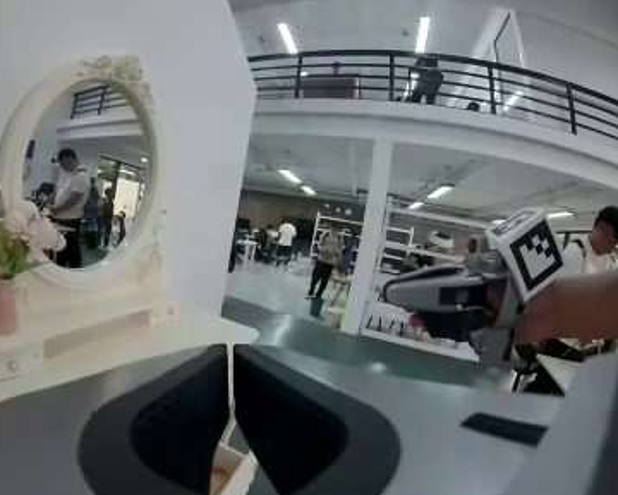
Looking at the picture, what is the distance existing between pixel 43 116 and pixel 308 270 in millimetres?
4375

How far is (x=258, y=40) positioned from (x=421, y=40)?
291.1cm

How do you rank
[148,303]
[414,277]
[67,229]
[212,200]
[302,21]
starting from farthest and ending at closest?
[302,21] > [212,200] > [148,303] > [67,229] > [414,277]

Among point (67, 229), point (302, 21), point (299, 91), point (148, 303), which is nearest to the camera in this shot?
point (67, 229)

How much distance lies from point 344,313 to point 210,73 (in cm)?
291.7

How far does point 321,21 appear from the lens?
140.18 inches

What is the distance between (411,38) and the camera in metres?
3.639

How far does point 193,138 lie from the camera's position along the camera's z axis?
0.924 meters

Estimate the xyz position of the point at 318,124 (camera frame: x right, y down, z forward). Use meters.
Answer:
(0.169, -1.493, 3.046)

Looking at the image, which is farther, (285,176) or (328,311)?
(285,176)

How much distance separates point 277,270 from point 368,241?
2072 millimetres

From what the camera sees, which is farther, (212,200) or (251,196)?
(251,196)

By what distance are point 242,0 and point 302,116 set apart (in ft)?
8.638

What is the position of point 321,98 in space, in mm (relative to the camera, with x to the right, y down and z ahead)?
(234, -1791, 2943)

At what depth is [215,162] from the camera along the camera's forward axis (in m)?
1.145

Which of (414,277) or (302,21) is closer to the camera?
(414,277)

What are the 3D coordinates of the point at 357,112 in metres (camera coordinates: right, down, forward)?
(0.637, -1.551, 2.901)

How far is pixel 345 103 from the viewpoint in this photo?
2.911 meters

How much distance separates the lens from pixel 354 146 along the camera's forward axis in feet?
11.157

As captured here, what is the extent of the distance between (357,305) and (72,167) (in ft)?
10.091

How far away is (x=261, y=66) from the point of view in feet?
10.677

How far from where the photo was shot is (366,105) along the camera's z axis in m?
2.883

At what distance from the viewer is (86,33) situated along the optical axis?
1.201 ft
